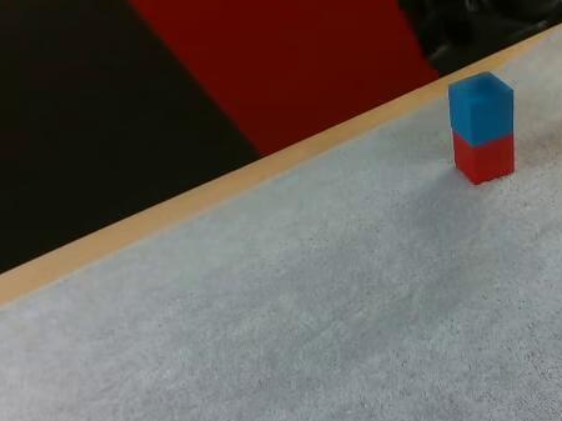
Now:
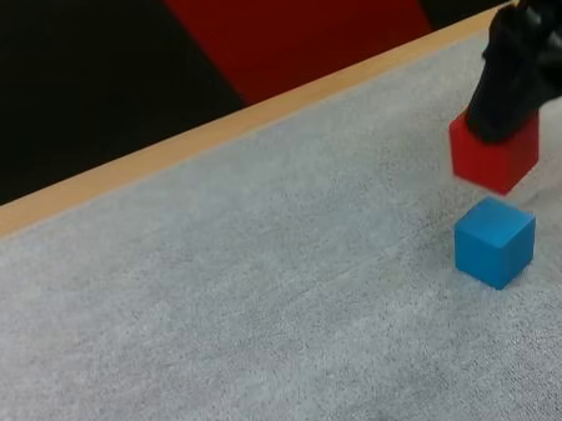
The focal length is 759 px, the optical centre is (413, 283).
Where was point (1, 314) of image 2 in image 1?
[30, 364]
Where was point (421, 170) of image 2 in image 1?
[430, 210]
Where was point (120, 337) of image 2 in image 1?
[144, 383]
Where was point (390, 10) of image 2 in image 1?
[397, 60]
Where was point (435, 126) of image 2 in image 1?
[443, 168]
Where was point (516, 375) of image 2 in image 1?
[529, 405]
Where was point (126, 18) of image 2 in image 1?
[145, 79]
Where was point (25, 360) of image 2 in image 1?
[54, 408]
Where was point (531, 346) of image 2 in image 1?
[543, 376]
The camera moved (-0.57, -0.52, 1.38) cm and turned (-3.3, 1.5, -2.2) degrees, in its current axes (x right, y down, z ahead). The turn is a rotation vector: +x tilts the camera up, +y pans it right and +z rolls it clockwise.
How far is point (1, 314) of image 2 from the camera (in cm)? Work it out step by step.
Same point in image 1: (30, 364)
Lens distortion: small
Without the rotation = (30, 364) rotated by (3.3, -1.5, 2.2) degrees = (4, 306)
Parallax in y = 306 − 314 = -8 px, too small to triangulate
Estimated depth ≈ 51.4 cm
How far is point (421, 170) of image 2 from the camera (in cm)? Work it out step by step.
Same point in image 1: (430, 210)
Lens distortion: small
Without the rotation = (430, 210) rotated by (3.3, -1.5, 2.2) degrees = (414, 166)
Parallax in x = 414 − 421 = -7 px, too small to triangulate
Estimated depth ≈ 59.3 cm
